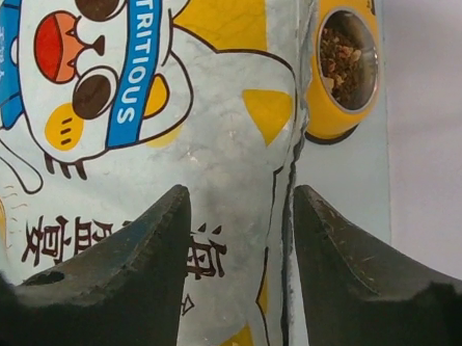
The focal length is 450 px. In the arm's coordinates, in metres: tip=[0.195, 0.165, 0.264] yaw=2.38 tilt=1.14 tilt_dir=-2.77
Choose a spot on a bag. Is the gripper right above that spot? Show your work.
Bag: pixel (156, 9)
Where the gripper would land: (16, 185)
Error right in the image ≈ 0.000 m
Error up in the image ≈ 0.079 m
Image right, in the arm's axes = (cos(yaw), sin(yaw)) = (cos(2.38), sin(2.38)) = (-0.724, 0.690)
Image up, in the arm's axes = (-sin(yaw), cos(yaw)) = (-0.690, -0.724)
Move = error right × image right + error up × image up = 0.000 × (-0.724, 0.690) + 0.079 × (-0.690, -0.724) = (-0.055, -0.057) m
Goal = tip + move = (0.195, 0.165) + (-0.055, -0.057) = (0.140, 0.108) m
Distance to move = √((-0.055)² + (-0.057)²) = 0.079 m
Lined up (within 0.02 m)? 0.079 ≥ 0.02, so no
